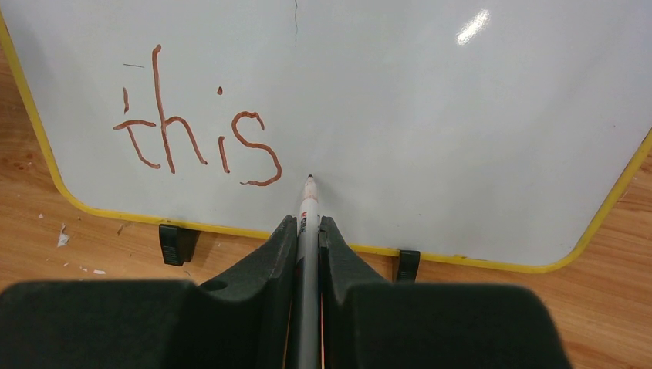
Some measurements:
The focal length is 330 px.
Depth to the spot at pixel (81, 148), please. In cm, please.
approximately 20.2 centimetres
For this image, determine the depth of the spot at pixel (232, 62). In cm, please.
approximately 16.9 centimetres
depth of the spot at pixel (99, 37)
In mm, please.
approximately 168 millimetres
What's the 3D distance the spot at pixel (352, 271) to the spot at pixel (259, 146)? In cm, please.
approximately 12.2 centimetres
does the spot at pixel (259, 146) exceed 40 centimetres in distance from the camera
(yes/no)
no
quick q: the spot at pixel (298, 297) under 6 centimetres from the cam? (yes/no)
no
